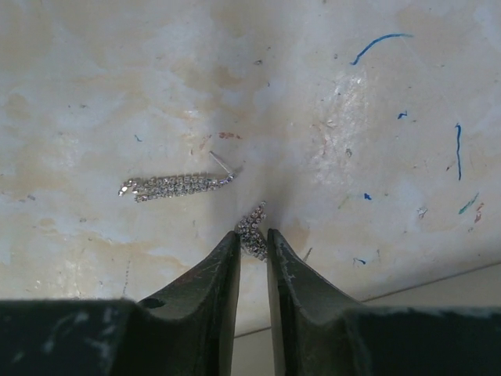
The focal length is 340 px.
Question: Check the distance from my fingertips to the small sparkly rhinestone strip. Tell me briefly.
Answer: About 0.4 centimetres from the small sparkly rhinestone strip.

